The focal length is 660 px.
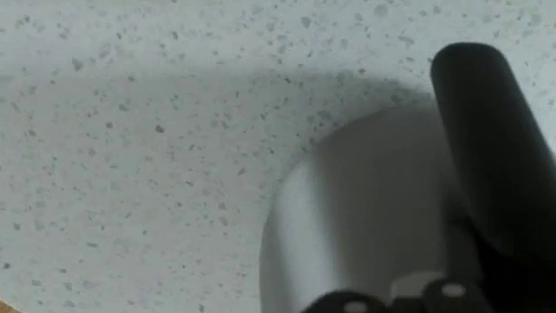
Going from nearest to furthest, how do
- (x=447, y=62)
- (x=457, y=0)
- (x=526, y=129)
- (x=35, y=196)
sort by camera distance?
(x=526, y=129) → (x=447, y=62) → (x=457, y=0) → (x=35, y=196)

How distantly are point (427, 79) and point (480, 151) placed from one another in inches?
4.98

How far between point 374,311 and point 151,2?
19.5 cm

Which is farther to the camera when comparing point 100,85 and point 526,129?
point 100,85

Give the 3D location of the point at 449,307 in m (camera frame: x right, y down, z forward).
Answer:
(0.031, 0.027, 0.116)

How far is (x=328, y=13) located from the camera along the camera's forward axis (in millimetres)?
280

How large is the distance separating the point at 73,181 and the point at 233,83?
3.27 inches

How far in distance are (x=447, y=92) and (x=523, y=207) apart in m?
0.06

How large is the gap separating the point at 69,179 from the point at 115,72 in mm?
54

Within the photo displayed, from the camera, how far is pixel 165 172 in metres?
0.31

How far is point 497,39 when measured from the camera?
0.29m

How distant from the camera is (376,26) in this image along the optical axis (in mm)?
284

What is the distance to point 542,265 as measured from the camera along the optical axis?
5.64 inches

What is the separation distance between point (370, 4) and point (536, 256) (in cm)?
16.2

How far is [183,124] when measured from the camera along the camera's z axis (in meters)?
0.30

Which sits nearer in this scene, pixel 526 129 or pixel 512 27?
pixel 526 129

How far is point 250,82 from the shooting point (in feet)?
0.96

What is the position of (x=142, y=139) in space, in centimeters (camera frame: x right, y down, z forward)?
(-5.7, -0.7, 30.3)

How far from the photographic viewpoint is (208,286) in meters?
0.34

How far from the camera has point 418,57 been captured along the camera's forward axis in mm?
290

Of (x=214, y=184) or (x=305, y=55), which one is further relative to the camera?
(x=214, y=184)

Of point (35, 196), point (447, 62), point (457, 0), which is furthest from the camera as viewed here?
point (35, 196)

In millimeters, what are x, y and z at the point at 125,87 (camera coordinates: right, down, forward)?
(-61, -28, 292)
